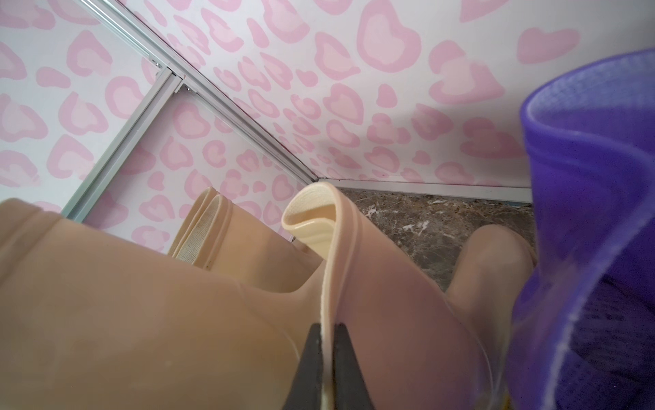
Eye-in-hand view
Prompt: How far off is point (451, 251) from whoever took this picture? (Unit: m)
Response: 0.337 metres

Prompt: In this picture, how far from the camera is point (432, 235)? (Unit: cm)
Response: 36.7 centimetres

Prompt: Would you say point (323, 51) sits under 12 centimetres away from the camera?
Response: no

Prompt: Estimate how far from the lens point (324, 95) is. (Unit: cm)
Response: 36.2 centimetres

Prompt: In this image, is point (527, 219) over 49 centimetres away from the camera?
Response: no

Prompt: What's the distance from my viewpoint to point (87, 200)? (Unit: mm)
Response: 392 millimetres

